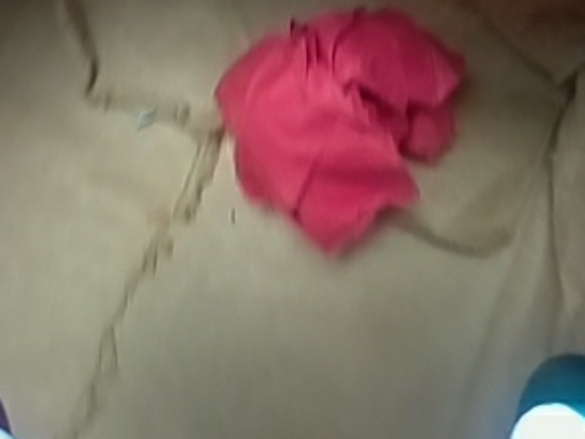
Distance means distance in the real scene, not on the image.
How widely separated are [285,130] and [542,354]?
9.2cm

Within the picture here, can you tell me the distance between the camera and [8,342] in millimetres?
168

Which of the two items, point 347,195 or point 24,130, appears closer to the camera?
point 347,195

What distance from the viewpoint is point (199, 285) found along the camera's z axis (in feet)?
0.57

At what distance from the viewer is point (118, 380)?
0.554 ft

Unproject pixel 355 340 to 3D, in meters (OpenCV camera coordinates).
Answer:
(0.016, 0.032, 0.174)

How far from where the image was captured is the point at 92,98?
0.18m

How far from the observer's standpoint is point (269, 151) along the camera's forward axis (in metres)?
0.14

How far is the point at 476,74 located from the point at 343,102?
65 millimetres

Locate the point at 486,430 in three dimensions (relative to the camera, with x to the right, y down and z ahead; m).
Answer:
(0.050, 0.054, 0.172)

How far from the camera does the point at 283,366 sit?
0.565ft

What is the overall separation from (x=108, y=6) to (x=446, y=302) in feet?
0.40

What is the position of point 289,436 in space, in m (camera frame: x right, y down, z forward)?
(-0.001, 0.055, 0.170)

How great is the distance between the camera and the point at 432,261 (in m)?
0.18

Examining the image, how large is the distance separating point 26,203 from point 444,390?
0.12 metres

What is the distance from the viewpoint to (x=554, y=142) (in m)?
0.18

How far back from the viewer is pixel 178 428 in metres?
0.17

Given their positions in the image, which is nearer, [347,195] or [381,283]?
[347,195]

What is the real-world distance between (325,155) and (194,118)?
0.05 m

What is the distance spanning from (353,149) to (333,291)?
0.167ft
